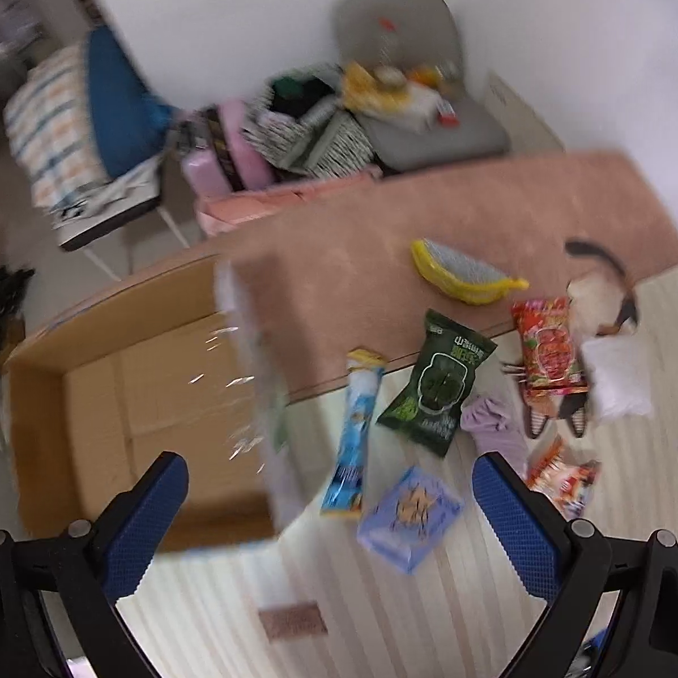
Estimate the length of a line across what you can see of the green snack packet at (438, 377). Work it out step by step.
Actual span: about 12.5 cm
Edges: (410, 439), (463, 325)
Span in pixels = sqrt((463 - 410)^2 + (439 - 325)^2) = 126 px
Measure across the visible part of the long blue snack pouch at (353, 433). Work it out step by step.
Actual span: about 17.0 cm
Edges: (340, 513), (367, 351)
Span in pixels = sqrt((367 - 340)^2 + (513 - 351)^2) = 164 px
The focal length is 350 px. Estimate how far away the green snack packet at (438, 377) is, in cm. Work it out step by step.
Depth = focal length * actual span / span in pixels = 350 * 12.5 / 126 = 34.7 cm
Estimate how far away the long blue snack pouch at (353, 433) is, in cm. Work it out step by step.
Depth = focal length * actual span / span in pixels = 350 * 17.0 / 164 = 36.3 cm
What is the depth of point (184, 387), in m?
0.370
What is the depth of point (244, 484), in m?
0.336
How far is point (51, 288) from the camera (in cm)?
137.1
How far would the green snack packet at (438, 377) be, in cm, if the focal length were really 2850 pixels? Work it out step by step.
Depth = focal length * actual span / span in pixels = 2850 * 12.5 / 126 = 282.7 cm
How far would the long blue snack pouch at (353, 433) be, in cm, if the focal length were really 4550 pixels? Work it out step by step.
Depth = focal length * actual span / span in pixels = 4550 * 17.0 / 164 = 471.6 cm
